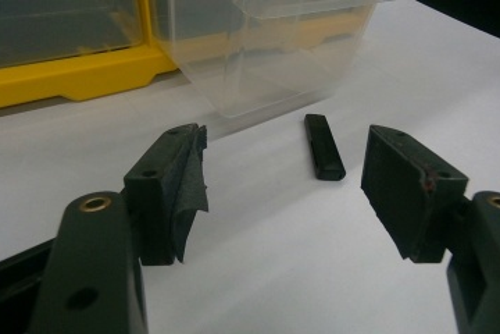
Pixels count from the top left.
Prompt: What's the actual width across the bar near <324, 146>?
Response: 1.8 centimetres.

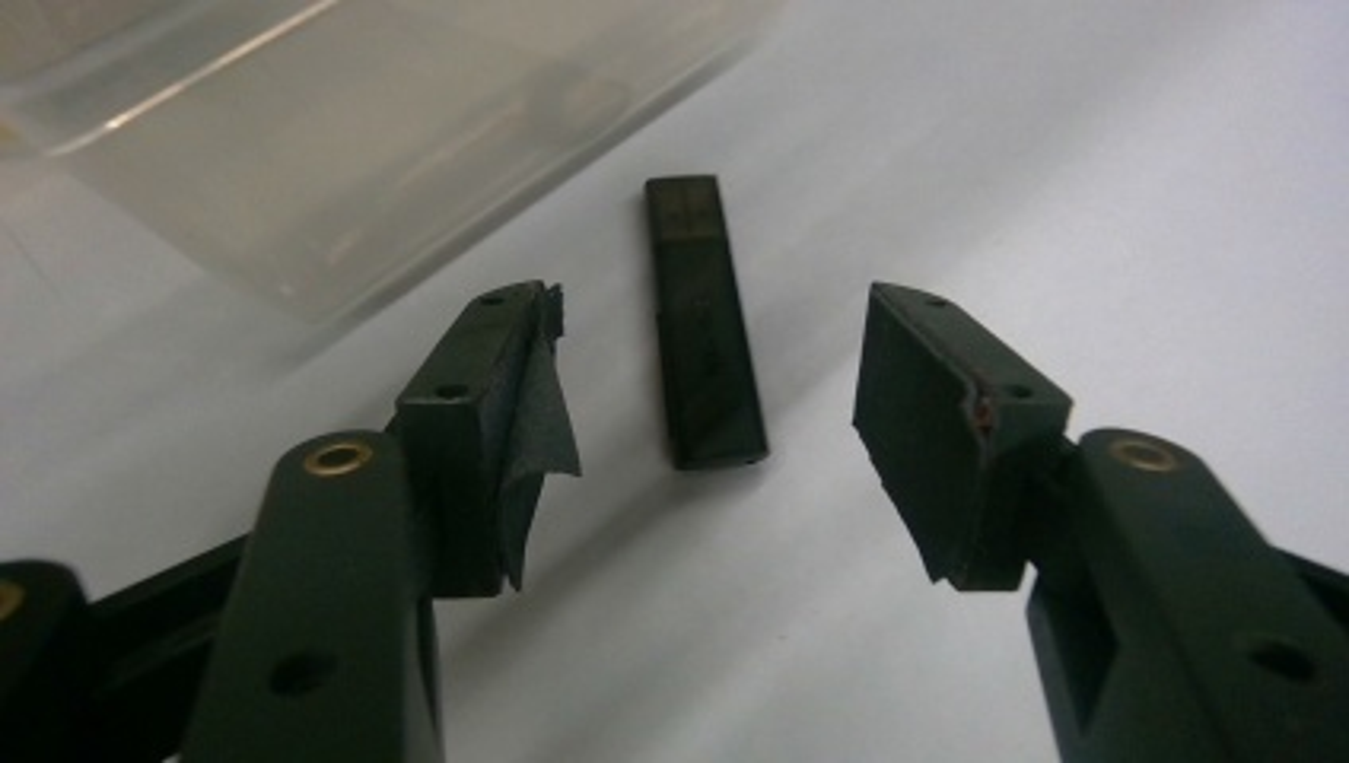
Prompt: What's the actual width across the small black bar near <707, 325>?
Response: 1.8 centimetres.

